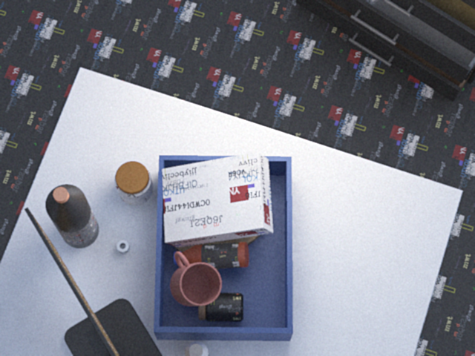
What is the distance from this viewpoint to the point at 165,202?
98.56 inches

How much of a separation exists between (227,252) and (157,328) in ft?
0.75

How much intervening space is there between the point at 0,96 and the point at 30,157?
0.769ft

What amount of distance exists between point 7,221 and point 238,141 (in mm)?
1158

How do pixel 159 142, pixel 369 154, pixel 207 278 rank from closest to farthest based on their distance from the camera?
pixel 207 278 < pixel 159 142 < pixel 369 154

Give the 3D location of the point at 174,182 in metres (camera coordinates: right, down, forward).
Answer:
(-0.139, 0.009, 2.507)

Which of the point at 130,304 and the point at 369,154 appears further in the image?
the point at 369,154

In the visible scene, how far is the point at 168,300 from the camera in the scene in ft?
8.41

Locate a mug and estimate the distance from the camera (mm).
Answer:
[194,282], 2497 mm

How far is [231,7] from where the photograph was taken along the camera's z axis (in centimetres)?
375.6

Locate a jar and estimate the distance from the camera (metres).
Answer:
[133,183], 2.539 metres

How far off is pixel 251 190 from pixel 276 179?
225 mm

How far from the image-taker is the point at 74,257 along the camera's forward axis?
2592 millimetres

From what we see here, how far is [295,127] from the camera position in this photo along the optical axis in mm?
3638

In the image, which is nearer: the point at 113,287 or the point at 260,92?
the point at 113,287

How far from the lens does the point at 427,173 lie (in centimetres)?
359.6

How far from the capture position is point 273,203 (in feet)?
8.62

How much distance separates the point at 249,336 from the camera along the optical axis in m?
2.47

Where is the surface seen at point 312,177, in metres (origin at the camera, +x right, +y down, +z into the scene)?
(0.175, -0.001, 2.649)
